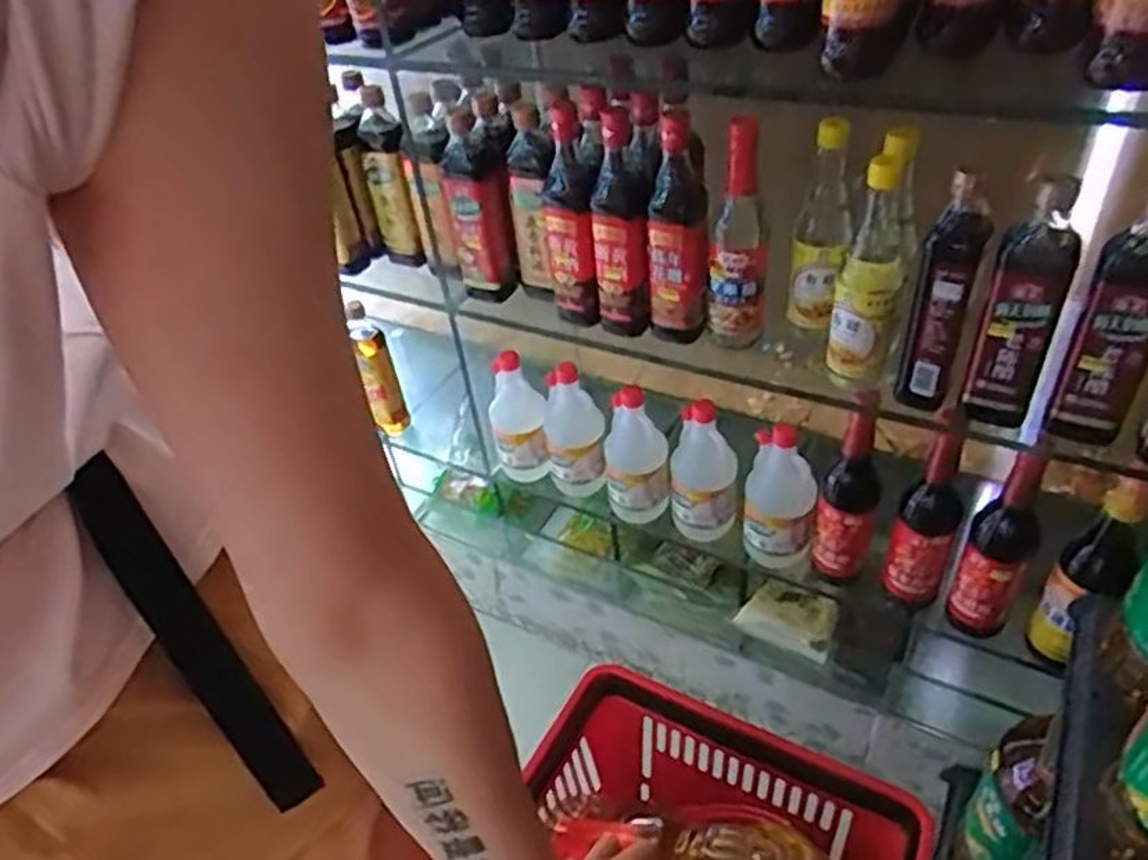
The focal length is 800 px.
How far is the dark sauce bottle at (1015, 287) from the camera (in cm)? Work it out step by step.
Endpoints: (1067, 173), (979, 421)
Real size ≈ 24.7 cm
Size in the image = √((1067 - 979)² + (421 - 173)²) = 263 px
Distance from the camera = focal length × real size / size in the image = 800 × 24.7 / 263 = 75.1 cm
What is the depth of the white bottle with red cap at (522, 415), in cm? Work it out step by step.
Endpoints: (513, 349), (520, 482)
Real size ≈ 20.5 cm
Size in the image = √((520 - 513)² + (482 - 349)²) = 133 px
Distance from the camera = focal length × real size / size in the image = 800 × 20.5 / 133 = 123.3 cm
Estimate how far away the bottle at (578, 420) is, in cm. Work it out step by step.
Endpoints: (574, 364), (571, 497)
Real size ≈ 20.0 cm
Size in the image = √((574 - 571)² + (497 - 364)²) = 133 px
Distance from the camera = focal length × real size / size in the image = 800 × 20.0 / 133 = 120.3 cm
